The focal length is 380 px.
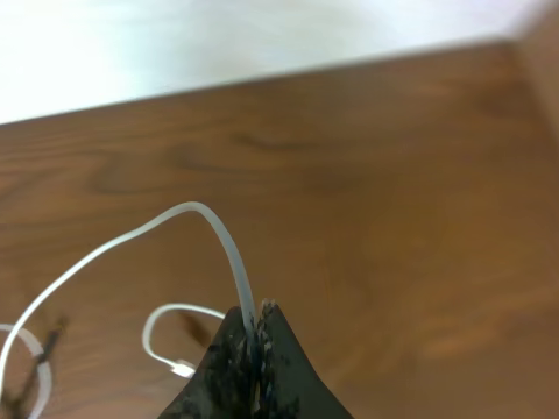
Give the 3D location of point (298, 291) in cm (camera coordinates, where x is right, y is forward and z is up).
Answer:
(1.9, 39.9, -8.6)

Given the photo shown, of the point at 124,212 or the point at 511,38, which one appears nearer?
the point at 124,212

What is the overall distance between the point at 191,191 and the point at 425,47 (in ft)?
1.187

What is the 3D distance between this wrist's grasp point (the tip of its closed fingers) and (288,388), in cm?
3.3

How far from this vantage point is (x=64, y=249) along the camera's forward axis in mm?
371

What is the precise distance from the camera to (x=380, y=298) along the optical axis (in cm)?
41.2

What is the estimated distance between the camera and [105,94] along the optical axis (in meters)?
0.403

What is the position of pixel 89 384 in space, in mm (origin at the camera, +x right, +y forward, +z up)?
(-181, 342, -167)

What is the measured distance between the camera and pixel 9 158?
1.268 ft

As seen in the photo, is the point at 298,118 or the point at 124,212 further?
the point at 298,118

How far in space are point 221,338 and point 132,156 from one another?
14.79 inches

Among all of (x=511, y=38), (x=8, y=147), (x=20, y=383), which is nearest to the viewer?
(x=20, y=383)

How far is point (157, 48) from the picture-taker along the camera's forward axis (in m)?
0.362

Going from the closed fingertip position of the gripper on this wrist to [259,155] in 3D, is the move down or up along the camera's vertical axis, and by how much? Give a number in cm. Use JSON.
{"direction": "up", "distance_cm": 9.7}

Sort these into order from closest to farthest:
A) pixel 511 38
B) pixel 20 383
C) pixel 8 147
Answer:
pixel 20 383
pixel 8 147
pixel 511 38

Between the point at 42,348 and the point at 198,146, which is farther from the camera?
the point at 198,146

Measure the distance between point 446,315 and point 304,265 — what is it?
6.31 inches

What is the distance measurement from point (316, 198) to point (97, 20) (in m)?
0.276

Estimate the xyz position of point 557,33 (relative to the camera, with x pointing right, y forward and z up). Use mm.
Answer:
(330, 479, 211)

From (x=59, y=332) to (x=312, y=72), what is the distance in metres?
0.408

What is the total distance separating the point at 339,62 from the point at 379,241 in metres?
0.231

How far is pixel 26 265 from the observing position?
1.183 feet

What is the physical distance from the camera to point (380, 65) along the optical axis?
0.497 metres

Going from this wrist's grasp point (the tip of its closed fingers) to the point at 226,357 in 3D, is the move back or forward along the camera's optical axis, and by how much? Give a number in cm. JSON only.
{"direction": "back", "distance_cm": 2.4}

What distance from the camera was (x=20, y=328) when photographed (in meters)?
0.344

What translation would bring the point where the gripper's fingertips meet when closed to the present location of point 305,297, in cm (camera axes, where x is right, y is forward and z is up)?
(3.6, 30.5, -5.7)

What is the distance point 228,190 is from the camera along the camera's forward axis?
1.371 ft
